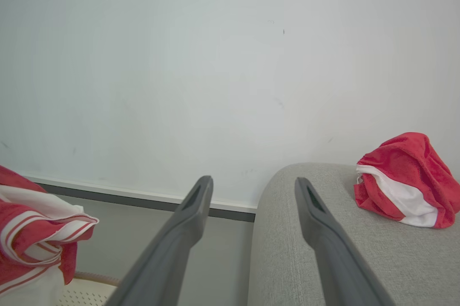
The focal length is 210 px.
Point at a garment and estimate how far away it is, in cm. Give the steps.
Location: (407, 187)
Edge pixels: (377, 148), (430, 227)
Span in pixels = √((430 - 377)² + (227 - 148)²) = 95 px
True span ≈ 12.4 cm
Depth = focal length · true span / span in pixels = 210 · 12.4 / 95 = 27.4 cm
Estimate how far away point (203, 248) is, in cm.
59.2
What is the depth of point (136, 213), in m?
0.685
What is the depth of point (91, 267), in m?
0.504
